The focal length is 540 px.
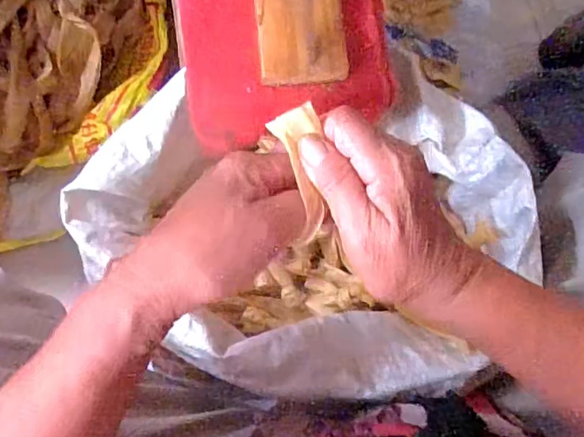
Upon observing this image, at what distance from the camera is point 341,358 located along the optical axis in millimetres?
386

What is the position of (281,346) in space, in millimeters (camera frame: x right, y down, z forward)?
(-7, 89, 381)

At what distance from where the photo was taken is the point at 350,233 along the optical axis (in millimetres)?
272

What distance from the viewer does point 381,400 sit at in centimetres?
37.7

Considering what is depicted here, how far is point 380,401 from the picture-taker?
0.38 meters

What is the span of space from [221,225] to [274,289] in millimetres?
222

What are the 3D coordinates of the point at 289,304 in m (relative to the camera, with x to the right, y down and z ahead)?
(-0.002, 0.075, 0.478)

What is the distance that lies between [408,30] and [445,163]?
0.44 metres

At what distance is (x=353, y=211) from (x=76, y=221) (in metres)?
0.23

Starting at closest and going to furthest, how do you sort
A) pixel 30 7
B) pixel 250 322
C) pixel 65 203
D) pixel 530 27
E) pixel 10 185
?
pixel 65 203 < pixel 250 322 < pixel 30 7 < pixel 10 185 < pixel 530 27

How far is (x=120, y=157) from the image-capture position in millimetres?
420

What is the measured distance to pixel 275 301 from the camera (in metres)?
0.48

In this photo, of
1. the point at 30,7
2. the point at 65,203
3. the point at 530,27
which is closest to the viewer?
the point at 65,203

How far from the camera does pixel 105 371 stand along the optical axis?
0.835 feet

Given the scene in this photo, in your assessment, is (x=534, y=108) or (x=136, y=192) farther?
(x=534, y=108)

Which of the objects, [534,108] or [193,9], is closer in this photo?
[193,9]

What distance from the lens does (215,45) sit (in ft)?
1.24

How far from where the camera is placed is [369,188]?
0.27m

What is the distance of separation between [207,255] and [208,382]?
0.19 meters

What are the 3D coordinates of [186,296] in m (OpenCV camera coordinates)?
(-0.050, 0.037, 0.260)

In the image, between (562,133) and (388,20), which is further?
(388,20)

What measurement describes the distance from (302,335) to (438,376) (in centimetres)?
9.9

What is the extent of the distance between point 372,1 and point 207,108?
142mm
